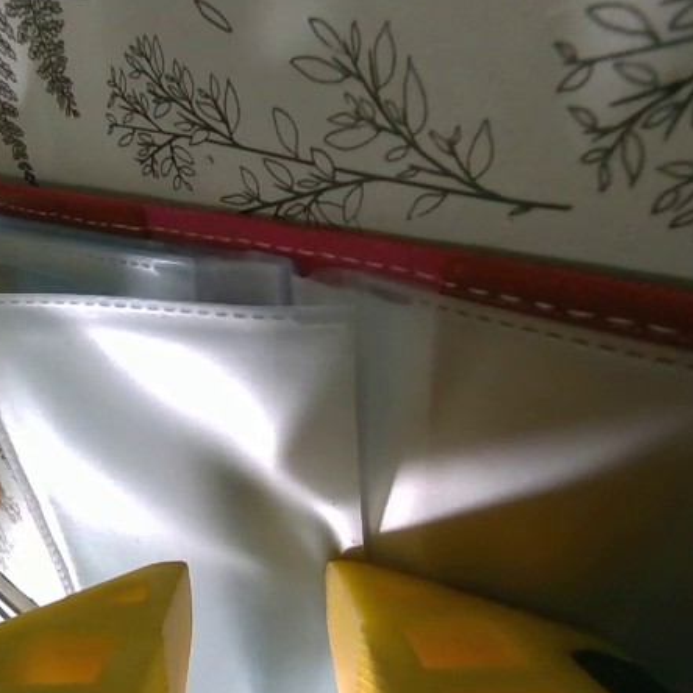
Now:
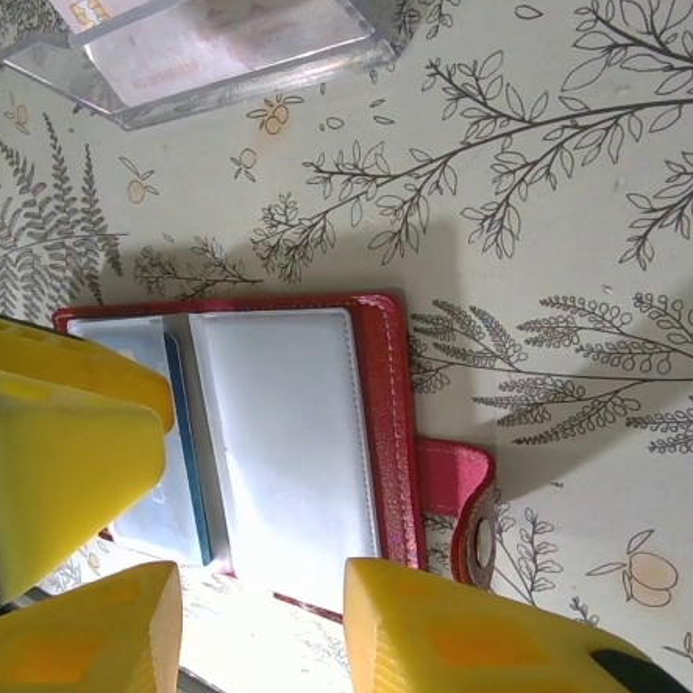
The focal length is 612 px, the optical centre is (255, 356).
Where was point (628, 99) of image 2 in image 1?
out of view
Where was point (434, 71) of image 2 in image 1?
out of view
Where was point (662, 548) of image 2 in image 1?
out of view
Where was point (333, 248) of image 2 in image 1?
out of view
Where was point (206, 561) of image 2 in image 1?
out of view
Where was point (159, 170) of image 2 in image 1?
out of view
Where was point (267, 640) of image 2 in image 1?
out of view
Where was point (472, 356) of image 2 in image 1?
out of view
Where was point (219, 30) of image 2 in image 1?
out of view
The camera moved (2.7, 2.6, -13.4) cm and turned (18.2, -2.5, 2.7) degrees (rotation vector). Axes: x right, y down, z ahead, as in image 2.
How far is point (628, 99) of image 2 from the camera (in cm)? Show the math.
Same point in image 1: out of view, so can't triangulate
Depth ≈ 11.8 cm
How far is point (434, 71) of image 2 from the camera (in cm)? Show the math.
Same point in image 1: out of view, so can't triangulate
Depth ≈ 14.0 cm
